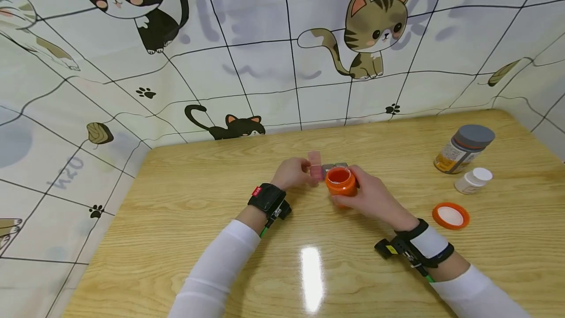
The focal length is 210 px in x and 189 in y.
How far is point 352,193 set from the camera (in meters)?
0.37

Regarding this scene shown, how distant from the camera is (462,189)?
0.41m

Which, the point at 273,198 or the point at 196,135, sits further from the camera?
the point at 196,135

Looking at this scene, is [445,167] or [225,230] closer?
[225,230]

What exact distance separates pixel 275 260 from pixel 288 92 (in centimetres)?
39.5

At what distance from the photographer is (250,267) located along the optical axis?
0.39 m

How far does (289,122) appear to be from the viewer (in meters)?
0.56

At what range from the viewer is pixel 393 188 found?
0.44m

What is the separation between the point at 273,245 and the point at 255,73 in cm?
39.0

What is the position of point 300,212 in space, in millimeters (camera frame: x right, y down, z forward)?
(45, 124, 447)

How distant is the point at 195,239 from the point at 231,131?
1.065ft

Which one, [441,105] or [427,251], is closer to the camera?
[427,251]

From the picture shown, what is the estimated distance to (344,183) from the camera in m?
0.36

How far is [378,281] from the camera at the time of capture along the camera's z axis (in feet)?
1.12

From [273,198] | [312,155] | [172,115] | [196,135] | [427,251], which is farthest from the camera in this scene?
[196,135]

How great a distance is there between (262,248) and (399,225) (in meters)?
0.25

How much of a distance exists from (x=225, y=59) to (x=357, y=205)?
1.274ft

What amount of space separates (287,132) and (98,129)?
0.47 meters

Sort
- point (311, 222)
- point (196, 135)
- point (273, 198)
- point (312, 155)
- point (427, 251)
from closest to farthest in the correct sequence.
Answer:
point (427, 251) < point (273, 198) < point (311, 222) < point (312, 155) < point (196, 135)

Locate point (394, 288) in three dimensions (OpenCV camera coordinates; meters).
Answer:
(0.184, 0.227, 0.334)

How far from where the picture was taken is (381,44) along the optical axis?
1.263 ft

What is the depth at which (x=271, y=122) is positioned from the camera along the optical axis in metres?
0.57

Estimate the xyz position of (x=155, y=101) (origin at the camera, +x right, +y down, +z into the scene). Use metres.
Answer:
(-0.278, -0.147, 0.474)
